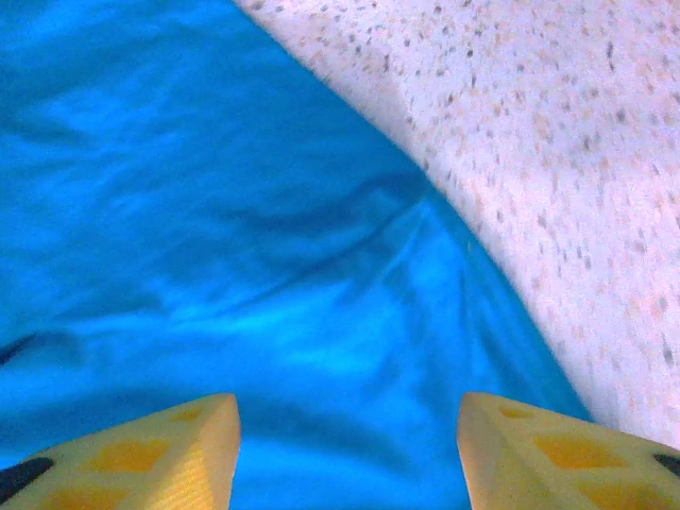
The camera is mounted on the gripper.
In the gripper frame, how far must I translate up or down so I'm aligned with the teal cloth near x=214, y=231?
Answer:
Roughly 0.4 inches up.
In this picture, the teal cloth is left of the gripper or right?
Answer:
Left!
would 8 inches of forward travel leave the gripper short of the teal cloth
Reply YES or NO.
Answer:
NO
